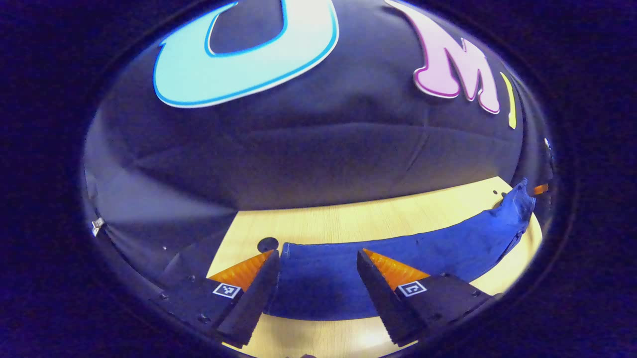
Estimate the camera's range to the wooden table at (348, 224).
It's 368 millimeters away.
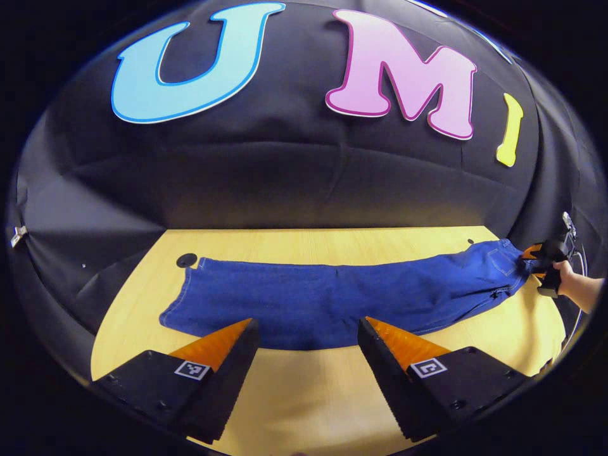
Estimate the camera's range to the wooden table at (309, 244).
It's 470 millimeters away.
